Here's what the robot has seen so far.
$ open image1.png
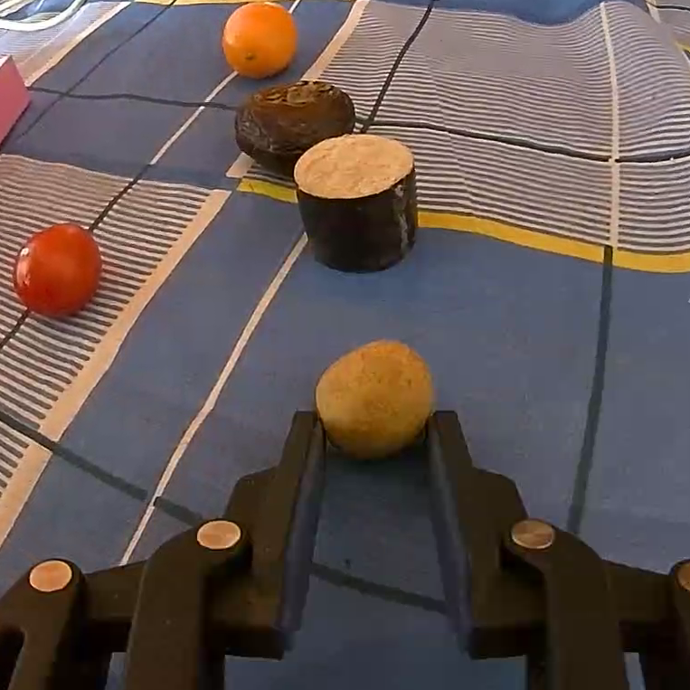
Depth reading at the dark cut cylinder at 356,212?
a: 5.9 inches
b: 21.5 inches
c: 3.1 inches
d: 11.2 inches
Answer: a
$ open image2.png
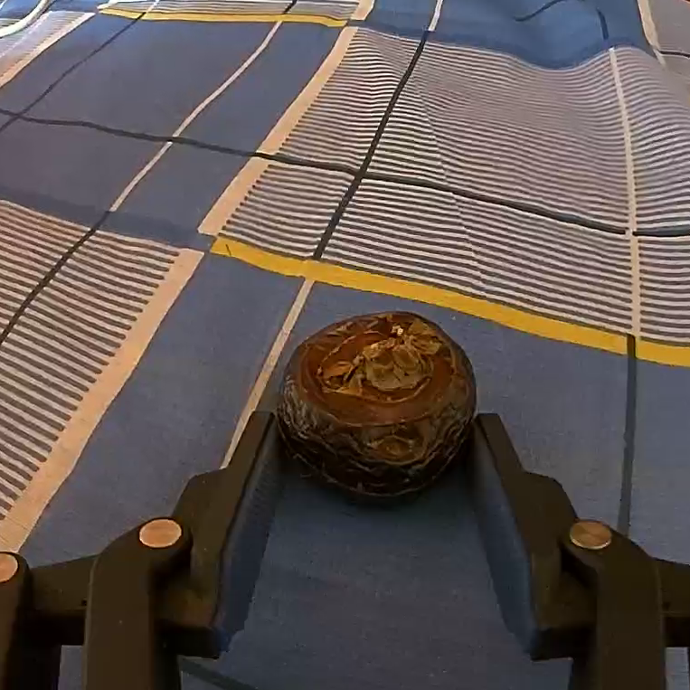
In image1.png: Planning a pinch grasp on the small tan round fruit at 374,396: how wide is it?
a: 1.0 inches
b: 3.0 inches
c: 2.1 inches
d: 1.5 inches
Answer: a
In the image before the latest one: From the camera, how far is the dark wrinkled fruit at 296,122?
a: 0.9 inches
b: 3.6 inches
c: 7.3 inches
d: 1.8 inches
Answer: c
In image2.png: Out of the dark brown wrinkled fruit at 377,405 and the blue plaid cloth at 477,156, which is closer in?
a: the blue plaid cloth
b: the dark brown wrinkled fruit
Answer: b
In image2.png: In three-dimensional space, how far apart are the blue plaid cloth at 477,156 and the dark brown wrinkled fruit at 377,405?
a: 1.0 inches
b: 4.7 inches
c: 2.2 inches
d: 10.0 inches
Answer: b
